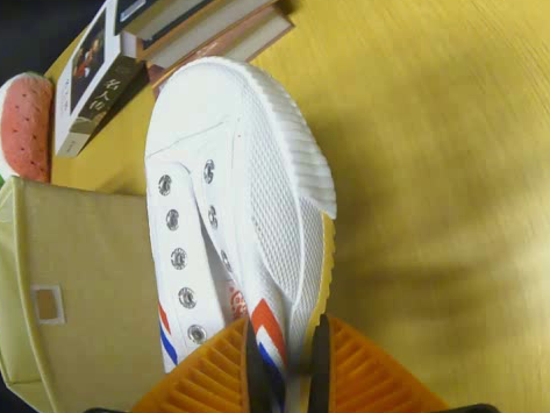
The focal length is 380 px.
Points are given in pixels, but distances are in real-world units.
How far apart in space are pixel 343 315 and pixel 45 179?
600 mm

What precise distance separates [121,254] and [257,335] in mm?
303

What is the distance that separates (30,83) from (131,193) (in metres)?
0.436

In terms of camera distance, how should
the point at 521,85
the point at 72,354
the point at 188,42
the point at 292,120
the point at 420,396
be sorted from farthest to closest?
the point at 188,42 > the point at 72,354 > the point at 521,85 > the point at 292,120 > the point at 420,396

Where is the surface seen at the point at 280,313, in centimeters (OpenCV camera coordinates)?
(0.2, 4.1, 12.2)

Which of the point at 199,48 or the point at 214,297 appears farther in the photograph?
the point at 199,48

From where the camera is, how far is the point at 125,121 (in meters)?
0.496

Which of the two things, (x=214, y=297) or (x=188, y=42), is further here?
(x=188, y=42)

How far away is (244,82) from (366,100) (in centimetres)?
19.1

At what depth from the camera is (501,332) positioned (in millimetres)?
233

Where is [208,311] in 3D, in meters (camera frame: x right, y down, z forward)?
(-0.027, 0.049, 0.148)

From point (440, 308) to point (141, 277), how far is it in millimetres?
302

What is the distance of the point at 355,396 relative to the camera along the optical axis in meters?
0.090

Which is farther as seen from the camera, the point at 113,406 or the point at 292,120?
the point at 113,406

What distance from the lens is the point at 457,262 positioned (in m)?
0.253

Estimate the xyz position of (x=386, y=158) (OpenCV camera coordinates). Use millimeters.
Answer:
(87, -42, 286)

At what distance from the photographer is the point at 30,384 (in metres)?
0.382

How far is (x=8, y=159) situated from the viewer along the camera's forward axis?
1.839 feet

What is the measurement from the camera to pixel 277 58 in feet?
1.161

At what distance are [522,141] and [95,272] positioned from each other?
1.299ft

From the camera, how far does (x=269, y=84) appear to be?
0.135 m

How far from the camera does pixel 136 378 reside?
1.131ft

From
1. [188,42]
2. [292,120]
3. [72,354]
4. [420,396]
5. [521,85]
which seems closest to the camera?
[420,396]
